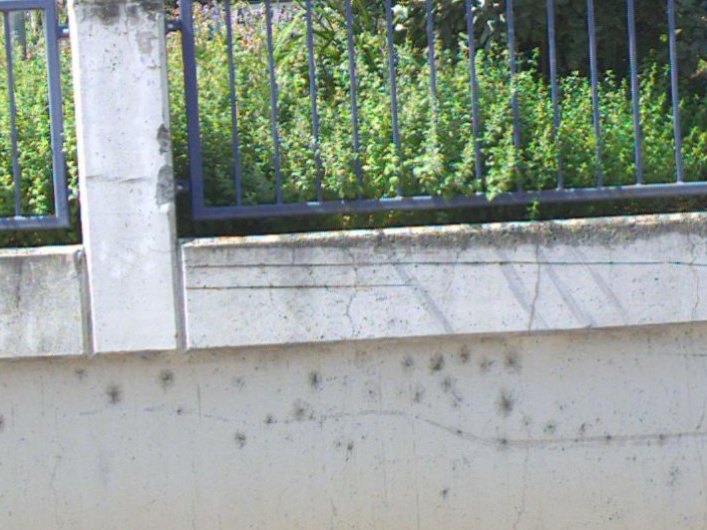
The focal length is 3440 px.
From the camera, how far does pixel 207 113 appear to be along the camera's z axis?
11.4m

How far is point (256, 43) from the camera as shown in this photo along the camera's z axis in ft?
39.3

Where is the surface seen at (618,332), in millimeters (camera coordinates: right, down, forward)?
(849, 213, 11066)

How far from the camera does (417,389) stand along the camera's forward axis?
11220mm

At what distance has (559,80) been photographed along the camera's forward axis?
1227 centimetres

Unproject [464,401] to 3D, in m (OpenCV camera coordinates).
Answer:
(0.36, 0.44, 11.22)

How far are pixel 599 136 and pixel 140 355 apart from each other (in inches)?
65.9

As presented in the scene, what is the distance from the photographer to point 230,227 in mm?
11238

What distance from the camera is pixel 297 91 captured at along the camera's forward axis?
1159 centimetres

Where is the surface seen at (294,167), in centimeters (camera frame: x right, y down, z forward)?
(-20, -32, 1145)

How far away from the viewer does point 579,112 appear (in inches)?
446

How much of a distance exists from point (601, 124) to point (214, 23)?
1.84 metres

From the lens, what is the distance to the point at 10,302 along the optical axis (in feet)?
36.2

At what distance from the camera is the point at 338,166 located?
11.3m

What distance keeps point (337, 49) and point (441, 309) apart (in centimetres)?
164

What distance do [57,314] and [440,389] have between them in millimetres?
1274

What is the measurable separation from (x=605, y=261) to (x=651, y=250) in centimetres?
15

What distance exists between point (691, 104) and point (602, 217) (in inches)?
23.9
